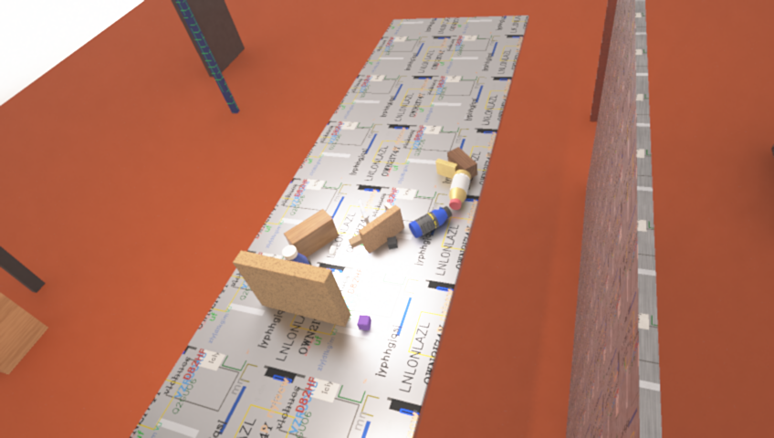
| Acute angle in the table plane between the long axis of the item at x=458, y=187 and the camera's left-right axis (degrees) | 74° |
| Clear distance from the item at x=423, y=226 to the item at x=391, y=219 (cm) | 1.7 centimeters |
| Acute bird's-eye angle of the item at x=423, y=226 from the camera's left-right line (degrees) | 29° |
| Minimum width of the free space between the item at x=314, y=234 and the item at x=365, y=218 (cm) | 7.5 centimeters |
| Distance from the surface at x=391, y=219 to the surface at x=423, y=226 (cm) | 8.0 centimeters |
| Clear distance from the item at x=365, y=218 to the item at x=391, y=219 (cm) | 3.6 centimeters |
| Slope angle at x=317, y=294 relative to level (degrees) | 90° |
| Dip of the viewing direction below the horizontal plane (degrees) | 46° |
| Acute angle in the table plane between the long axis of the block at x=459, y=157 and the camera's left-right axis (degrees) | 63° |
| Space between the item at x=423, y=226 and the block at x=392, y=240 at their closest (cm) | 4.1 centimeters |
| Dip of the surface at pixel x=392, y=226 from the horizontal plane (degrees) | 90° |
